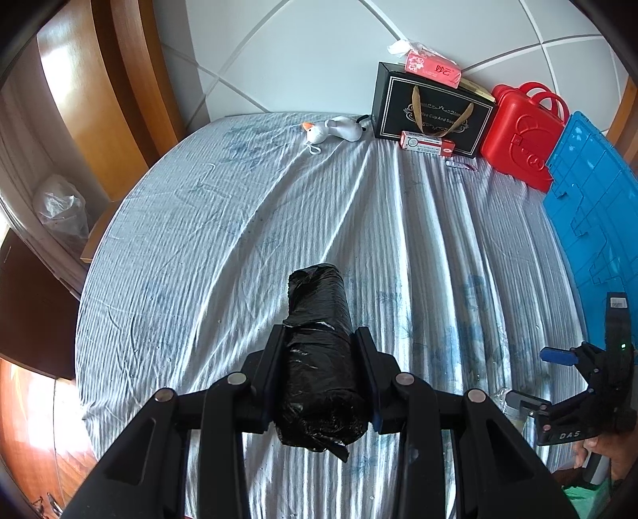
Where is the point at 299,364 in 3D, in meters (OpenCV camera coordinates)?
(-0.008, 0.038, 0.094)

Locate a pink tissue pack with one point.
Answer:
(430, 70)

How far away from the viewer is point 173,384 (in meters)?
0.260

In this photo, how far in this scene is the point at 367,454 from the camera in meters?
0.227

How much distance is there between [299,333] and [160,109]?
0.725 metres

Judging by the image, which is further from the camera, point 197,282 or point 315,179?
point 315,179

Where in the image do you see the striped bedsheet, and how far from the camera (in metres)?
(239,223), 0.389 metres

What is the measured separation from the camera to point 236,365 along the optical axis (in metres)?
0.274

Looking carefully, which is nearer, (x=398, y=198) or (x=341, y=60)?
(x=398, y=198)

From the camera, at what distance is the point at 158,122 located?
19.51 inches

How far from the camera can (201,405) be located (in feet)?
0.221

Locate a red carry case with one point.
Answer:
(522, 131)

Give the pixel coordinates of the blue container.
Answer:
(594,207)

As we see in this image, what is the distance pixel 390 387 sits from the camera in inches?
3.00

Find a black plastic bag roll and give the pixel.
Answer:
(321, 359)

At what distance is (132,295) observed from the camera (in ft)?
1.051

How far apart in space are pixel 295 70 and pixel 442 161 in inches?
17.53

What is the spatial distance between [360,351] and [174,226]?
1.371 ft

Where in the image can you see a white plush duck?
(335,129)

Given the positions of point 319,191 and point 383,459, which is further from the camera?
point 319,191

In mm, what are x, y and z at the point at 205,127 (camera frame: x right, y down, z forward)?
(-328, -416, 569)

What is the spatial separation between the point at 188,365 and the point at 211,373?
1.47 inches

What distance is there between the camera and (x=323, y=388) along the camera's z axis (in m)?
0.081
